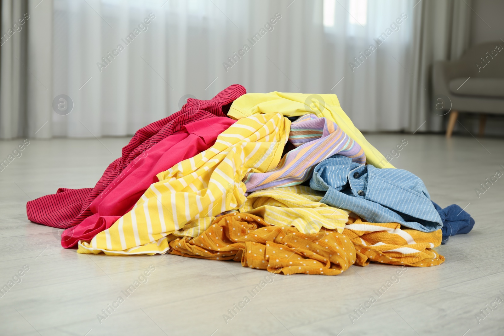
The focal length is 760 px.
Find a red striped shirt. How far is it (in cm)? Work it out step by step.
Position in the image: (141, 141)
Endpoints: (35, 221), (238, 84)
Size in pixels = √((238 − 35)² + (221 − 84)²) = 245 px
True size ≈ 66.4 cm
Distance from the camera = focal length × true size / size in pixels = 760 × 66.4 / 245 = 206.0 cm
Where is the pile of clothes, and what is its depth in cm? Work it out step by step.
Position in the image: (256, 193)
Endpoints: (30, 202), (468, 214)
Size in pixels = √((468 − 30)² + (214 − 202)²) = 438 px
True size ≈ 105.9 cm
Distance from the camera = focal length × true size / size in pixels = 760 × 105.9 / 438 = 183.8 cm
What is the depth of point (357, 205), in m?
1.785
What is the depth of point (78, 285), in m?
1.542
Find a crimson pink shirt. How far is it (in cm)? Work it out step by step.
Position in the image: (145, 176)
Endpoints: (61, 244), (221, 116)
Size in pixels = √((221 − 61)² + (244 − 116)²) = 205 px
True size ≈ 50.4 cm
Distance from the camera = focal length × true size / size in pixels = 760 × 50.4 / 205 = 186.8 cm
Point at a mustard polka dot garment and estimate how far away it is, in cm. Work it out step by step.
Position in the image: (269, 247)
Endpoints: (172, 241), (355, 256)
Size in pixels = √((355 − 172)² + (256 − 241)²) = 184 px
True size ≈ 40.8 cm
Distance from the camera = focal length × true size / size in pixels = 760 × 40.8 / 184 = 168.5 cm
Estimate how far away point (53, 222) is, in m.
1.999
